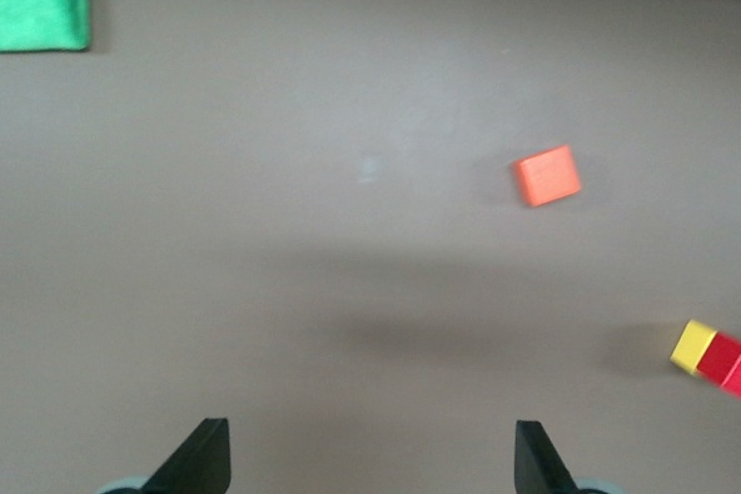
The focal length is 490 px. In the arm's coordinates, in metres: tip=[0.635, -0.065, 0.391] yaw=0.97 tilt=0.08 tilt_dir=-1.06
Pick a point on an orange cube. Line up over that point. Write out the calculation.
Orange cube: at (546, 174)
Where the gripper would land: (408, 246)
Error right in the image ≈ 0.144 m
Error up in the image ≈ 0.078 m
Image right, in the arm's axes = (cos(yaw), sin(yaw)) = (cos(0.97), sin(0.97)) = (0.565, 0.825)
Image up, in the arm's axes = (-sin(yaw), cos(yaw)) = (-0.825, 0.565)
Move = error right × image right + error up × image up = 0.144 × (0.565, 0.825) + 0.078 × (-0.825, 0.565) = (0.017, 0.163) m
Target = tip + move = (0.635, -0.065) + (0.017, 0.163) = (0.652, 0.098) m
Distance to move = √(0.017² + 0.163²) = 0.164 m
Lined up before moving (within 0.02 m)? 0.164 ≥ 0.02, so no
